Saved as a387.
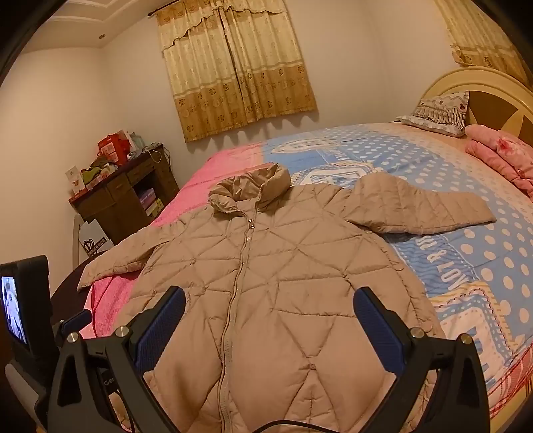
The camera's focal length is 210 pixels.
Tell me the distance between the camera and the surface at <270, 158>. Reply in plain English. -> Looks like 88.9cm.
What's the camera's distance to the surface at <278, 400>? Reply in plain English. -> Close to 14.3cm.
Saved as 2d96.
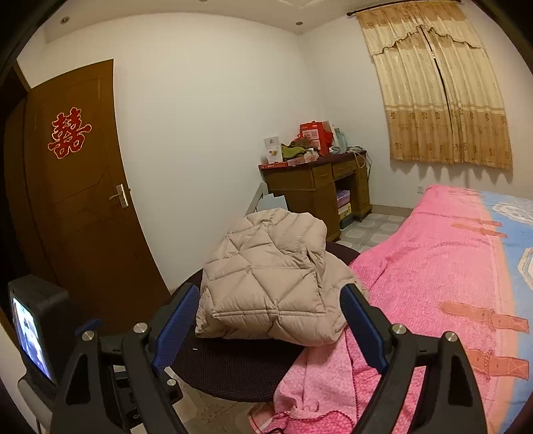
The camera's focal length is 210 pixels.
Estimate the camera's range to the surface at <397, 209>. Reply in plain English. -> About 201.9cm from the camera.
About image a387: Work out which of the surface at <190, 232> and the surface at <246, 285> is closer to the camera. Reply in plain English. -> Going with the surface at <246, 285>.
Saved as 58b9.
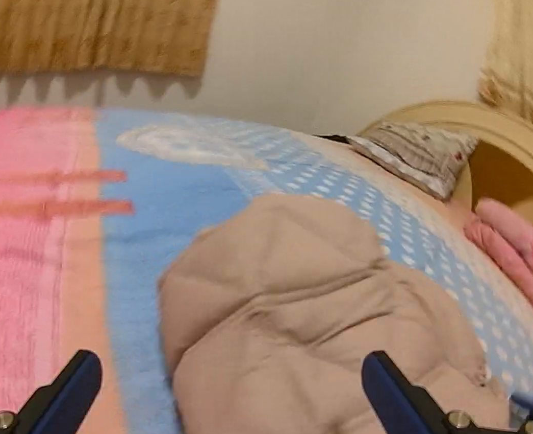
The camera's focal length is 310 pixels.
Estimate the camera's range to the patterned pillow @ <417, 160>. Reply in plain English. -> 124.1cm from the camera.
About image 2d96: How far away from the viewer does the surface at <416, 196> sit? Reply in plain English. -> Looks like 183.4cm.
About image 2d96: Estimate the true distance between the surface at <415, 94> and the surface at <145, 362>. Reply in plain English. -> About 251.9cm apart.
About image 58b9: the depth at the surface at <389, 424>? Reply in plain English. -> The camera is 7.8cm from the surface at <389, 424>.
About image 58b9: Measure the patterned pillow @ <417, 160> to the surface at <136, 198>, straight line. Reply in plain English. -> ~119.1cm
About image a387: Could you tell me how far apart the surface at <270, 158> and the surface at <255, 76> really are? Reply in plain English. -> About 149.9cm.
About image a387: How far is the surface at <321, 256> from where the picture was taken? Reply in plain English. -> Roughly 29.3cm from the viewpoint.
